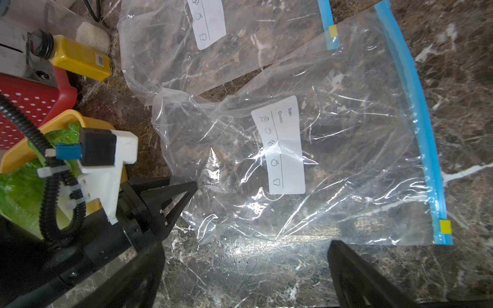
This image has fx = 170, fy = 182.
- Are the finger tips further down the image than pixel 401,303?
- No.
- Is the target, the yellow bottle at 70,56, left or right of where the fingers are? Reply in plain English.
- Relative to the end effector, the yellow bottle at 70,56 falls on the left.
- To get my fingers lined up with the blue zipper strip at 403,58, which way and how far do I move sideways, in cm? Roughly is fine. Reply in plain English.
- Measured left/right from the fingertips, the blue zipper strip at 403,58 sits 18 centimetres to the right.
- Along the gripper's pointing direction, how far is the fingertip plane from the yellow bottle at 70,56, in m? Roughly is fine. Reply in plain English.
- In the gripper's forward direction, the gap from the tips to the yellow bottle at 70,56 measures 0.29 metres.
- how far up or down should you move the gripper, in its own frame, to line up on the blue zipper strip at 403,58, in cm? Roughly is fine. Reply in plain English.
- The up/down move of the end effector in its own frame that lines it up with the blue zipper strip at 403,58 is 9 centimetres up.
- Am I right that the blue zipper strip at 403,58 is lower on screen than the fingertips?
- No.
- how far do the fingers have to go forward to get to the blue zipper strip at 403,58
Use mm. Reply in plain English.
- The approach-axis offset between the TCP and the blue zipper strip at 403,58 is 162 millimetres.
